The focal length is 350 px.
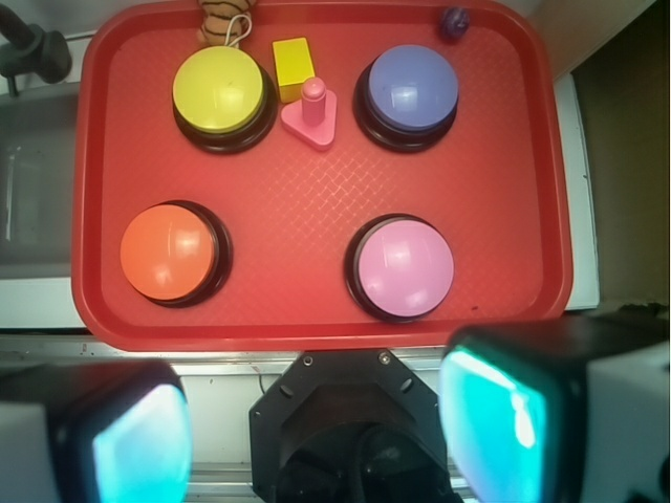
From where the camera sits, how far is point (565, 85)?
311mm

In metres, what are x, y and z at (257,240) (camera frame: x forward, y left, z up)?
(0.292, 0.052, 0.014)

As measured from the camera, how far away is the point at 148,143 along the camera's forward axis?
0.29m

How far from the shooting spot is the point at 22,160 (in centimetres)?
29.5

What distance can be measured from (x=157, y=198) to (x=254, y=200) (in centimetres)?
8.3

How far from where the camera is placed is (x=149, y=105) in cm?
29.6

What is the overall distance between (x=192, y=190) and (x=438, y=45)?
0.26 metres

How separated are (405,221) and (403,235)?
0.01 metres

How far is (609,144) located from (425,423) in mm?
289

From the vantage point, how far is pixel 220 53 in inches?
10.46

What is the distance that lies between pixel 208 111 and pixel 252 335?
0.18 m

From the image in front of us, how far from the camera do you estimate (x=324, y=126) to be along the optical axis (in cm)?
28.7

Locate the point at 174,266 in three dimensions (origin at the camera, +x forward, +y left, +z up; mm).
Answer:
(253, 106, -8)

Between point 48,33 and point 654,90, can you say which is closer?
point 654,90

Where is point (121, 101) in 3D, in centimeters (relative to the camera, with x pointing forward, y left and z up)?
(29.6, 17.6, 13.8)

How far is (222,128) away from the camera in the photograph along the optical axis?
10.51 inches

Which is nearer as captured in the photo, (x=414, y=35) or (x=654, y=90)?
(x=654, y=90)

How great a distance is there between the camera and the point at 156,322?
0.29m

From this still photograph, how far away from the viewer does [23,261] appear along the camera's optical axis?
290 millimetres

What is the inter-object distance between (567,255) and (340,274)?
194 mm
